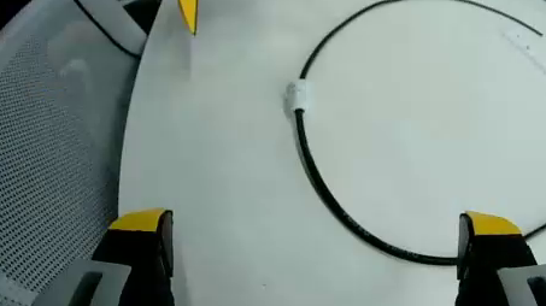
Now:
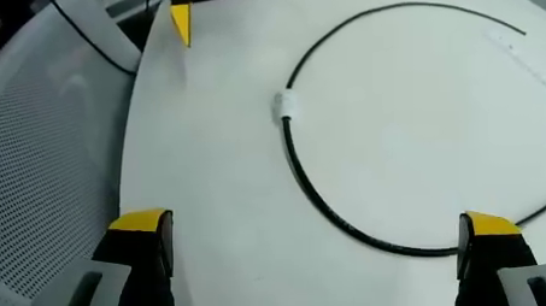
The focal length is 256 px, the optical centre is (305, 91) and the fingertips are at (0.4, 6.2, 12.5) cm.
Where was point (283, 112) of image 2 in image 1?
[296, 104]
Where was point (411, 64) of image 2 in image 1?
[428, 58]
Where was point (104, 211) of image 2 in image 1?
[105, 200]
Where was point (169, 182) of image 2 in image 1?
[173, 173]
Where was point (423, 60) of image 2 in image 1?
[440, 56]
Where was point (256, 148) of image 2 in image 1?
[266, 141]
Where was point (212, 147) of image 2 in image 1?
[220, 138]
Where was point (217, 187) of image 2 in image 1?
[224, 181]
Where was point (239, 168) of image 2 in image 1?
[248, 161]
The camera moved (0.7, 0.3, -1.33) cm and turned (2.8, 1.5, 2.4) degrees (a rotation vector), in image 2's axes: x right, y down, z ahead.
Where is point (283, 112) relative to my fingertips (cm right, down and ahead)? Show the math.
Same point in image 1: (296, 104)
Lens distortion: small
Without the rotation = (296, 104) rotated by (-2.8, -1.5, -2.4) degrees = (290, 117)
Parallax in x = 290 - 283 = 7 px, too small to triangulate
Depth ≈ 24.5 cm
Right of the camera = (x - centre x) × depth / focal length = (283 - 305) × 24.5 / 256 = -2.1 cm
Down from the camera = (y - centre y) × depth / focal length = (112 - 91) × 24.5 / 256 = 2.0 cm
From the fingertips = (right, down, depth) - fingertips = (-2.1, 2.0, 24.5) - (0.4, 6.2, 12.5) = (-2.5, -4.2, 12.0) cm
Would the fingertips close on that exact spot? no
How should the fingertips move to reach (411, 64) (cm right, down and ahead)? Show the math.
Same point in image 1: (428, 58)
Lens distortion: too large to triangulate
Depth ≈ 31.2 cm
Right of the camera ≈ 13.9 cm
Down from the camera ≈ -3.5 cm
From the fingertips = (right, down, depth) - fingertips = (13.9, -3.5, 31.2) - (0.4, 6.2, 12.5) = (13.5, -9.7, 18.7) cm
Would the fingertips close on that exact spot? no
